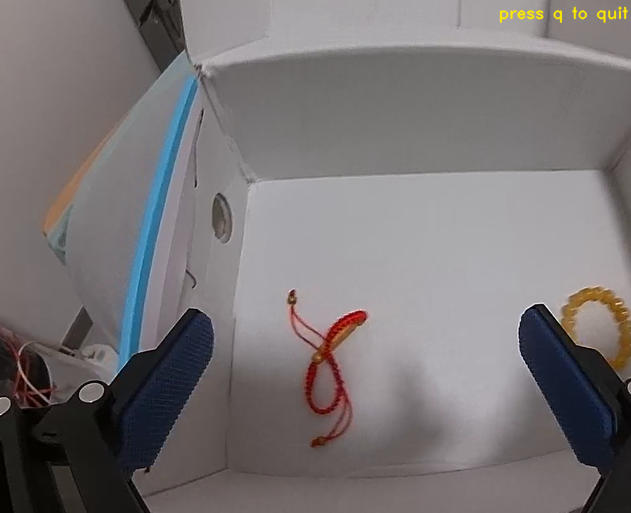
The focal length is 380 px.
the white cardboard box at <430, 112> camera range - 22.9 cm.
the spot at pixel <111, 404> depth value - 7.1 cm.
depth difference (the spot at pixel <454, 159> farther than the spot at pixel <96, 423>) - 20.8 cm.
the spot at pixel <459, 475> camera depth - 19.2 cm.
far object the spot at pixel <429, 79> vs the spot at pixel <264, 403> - The spot at pixel <264, 403>.
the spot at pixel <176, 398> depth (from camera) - 9.1 cm.
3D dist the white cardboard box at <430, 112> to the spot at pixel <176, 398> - 22.1 cm.
